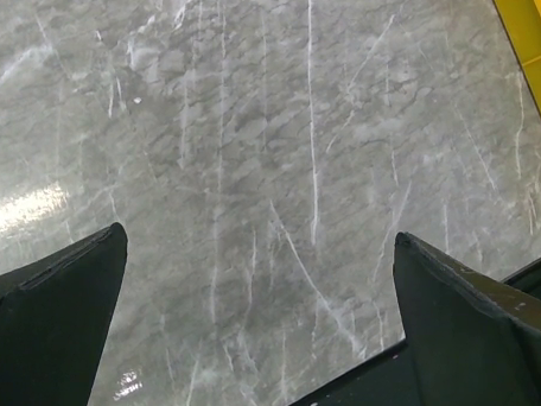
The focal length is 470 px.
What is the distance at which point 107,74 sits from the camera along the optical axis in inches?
13.30

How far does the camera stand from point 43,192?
31.7cm

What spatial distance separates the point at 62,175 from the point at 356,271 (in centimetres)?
23.5

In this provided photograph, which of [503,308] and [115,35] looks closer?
[503,308]

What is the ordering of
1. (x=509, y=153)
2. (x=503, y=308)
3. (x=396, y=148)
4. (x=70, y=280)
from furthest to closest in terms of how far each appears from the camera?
(x=509, y=153), (x=396, y=148), (x=70, y=280), (x=503, y=308)

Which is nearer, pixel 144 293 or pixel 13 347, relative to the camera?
pixel 13 347

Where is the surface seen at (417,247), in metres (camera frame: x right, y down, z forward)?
(0.041, 0.012, 0.129)

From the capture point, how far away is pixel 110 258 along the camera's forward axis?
0.446 feet

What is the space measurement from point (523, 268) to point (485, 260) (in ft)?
0.151

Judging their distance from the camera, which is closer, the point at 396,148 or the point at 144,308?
the point at 144,308

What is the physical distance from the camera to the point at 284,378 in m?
0.355

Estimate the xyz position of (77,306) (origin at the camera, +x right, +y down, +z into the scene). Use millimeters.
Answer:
(-47, 26, 116)

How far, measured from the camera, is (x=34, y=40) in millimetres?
325

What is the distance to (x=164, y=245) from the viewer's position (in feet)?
1.110

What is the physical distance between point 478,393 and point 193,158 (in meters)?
0.289

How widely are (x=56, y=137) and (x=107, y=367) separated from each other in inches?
6.38

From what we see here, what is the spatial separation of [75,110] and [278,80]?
15.7 centimetres

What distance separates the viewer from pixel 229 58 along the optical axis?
0.367m

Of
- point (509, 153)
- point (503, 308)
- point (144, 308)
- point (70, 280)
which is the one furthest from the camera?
point (509, 153)

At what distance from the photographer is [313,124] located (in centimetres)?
38.4

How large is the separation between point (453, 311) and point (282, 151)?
0.283 m

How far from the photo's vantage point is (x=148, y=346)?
0.328 metres

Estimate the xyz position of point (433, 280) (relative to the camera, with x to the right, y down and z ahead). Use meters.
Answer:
(0.039, 0.019, 0.111)
